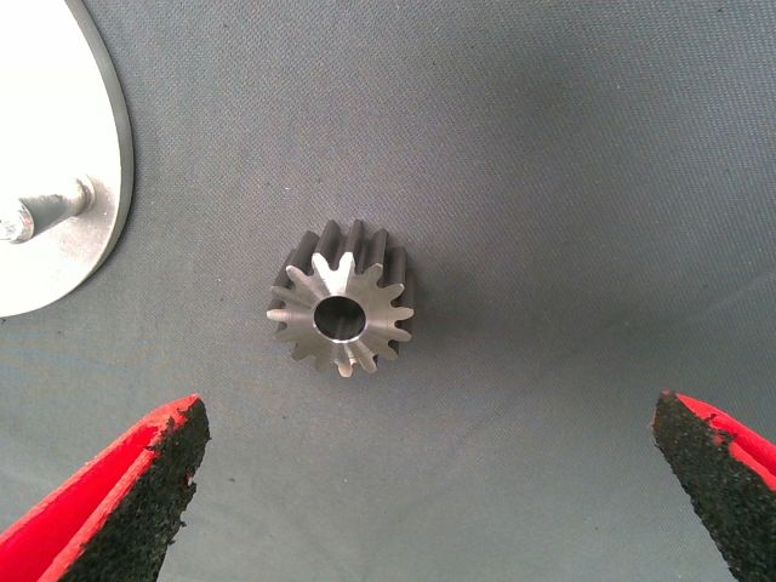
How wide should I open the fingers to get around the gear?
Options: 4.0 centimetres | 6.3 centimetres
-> 4.0 centimetres
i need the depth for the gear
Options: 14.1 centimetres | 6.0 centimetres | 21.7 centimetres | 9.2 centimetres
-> 14.1 centimetres
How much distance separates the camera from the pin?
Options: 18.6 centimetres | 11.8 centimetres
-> 11.8 centimetres
